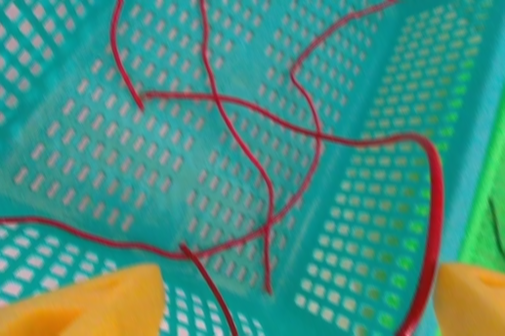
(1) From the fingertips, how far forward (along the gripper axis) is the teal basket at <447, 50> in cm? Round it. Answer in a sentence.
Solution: Moving straight along its axis, the tool tip reaches the level of the teal basket at <447, 50> after 21 cm.
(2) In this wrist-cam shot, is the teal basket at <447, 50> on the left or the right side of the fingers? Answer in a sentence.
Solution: For alignment with the teal basket at <447, 50>, the direction of travel is right.
